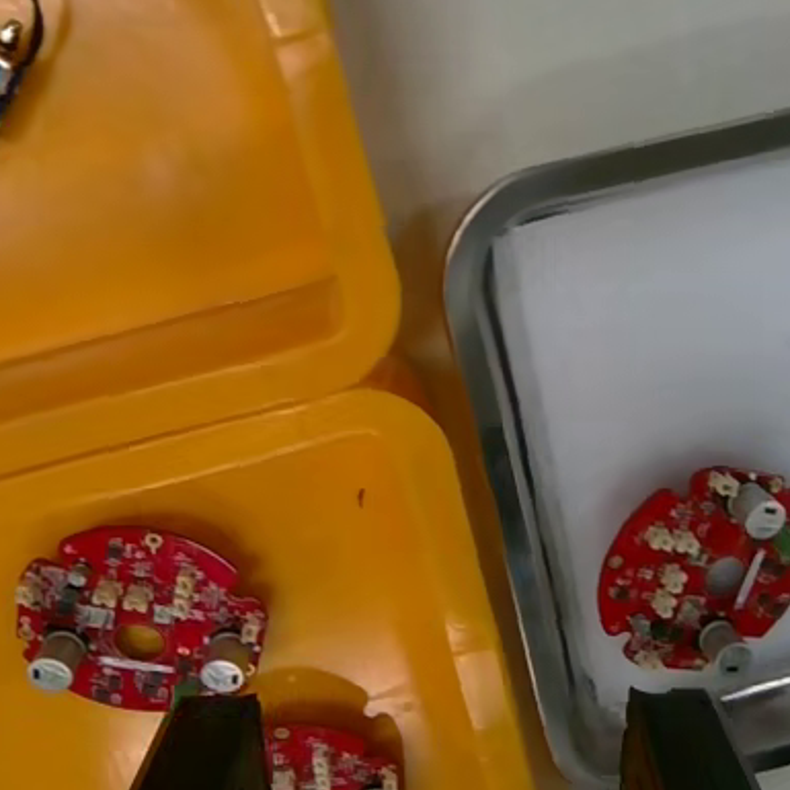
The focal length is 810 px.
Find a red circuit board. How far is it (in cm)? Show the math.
Position in the image: (105, 587)
Opposite edges: (16, 594), (262, 643)
Apparent span = √((262 − 16)² + (643 − 594)²) = 251 px
True span ≈ 9.2 cm
Depth = focal length × true span ÷ apparent span = 810 × 9.2 ÷ 251 = 29.7 cm
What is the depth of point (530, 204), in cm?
25.6
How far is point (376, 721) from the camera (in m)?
0.336
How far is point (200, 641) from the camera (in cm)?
30.9
